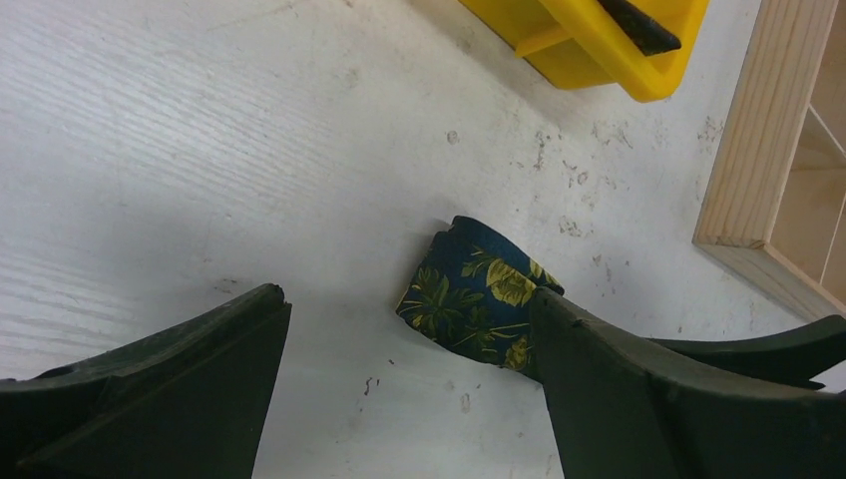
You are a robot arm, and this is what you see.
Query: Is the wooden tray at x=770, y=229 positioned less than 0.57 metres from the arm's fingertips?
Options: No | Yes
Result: Yes
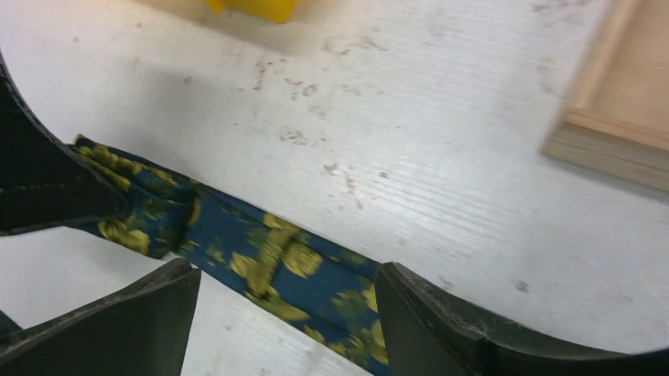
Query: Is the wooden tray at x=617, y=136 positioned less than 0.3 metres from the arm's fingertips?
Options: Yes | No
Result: Yes
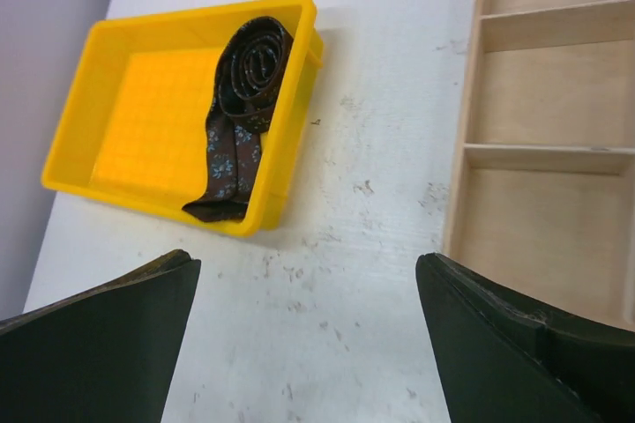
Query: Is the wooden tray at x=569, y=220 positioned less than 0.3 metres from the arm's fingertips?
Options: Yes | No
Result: Yes
